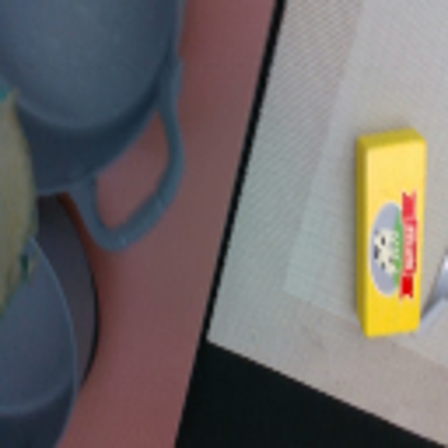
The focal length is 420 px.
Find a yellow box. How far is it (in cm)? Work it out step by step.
Pixel: (390, 166)
Edges: (358, 232), (421, 232)
Size in pixels = 421 − 358 = 63 px
Actual size ≈ 4.2 cm
Distance = focal length × actual size / size in pixels = 420 × 4.2 / 63 = 28.0 cm
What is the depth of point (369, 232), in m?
0.282
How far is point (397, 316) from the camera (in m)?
0.297
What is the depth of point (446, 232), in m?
0.299
